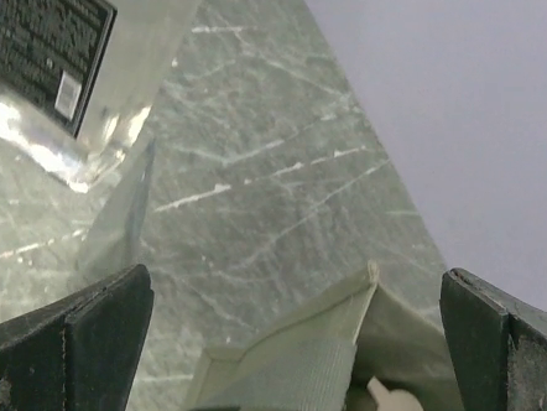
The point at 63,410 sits 10.1cm from the camera.
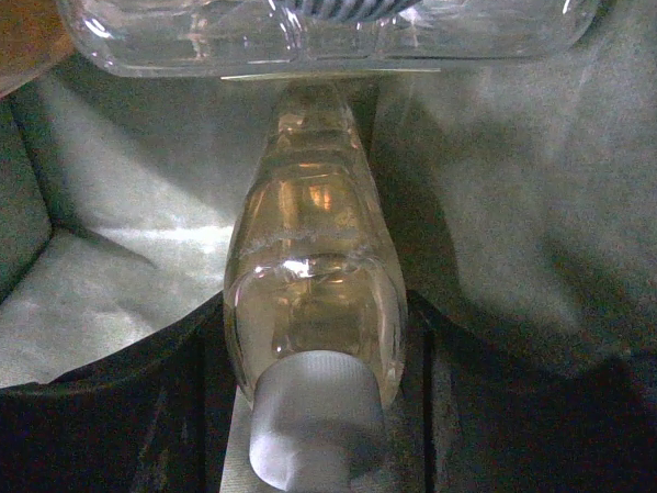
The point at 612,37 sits 6.9cm from the camera.
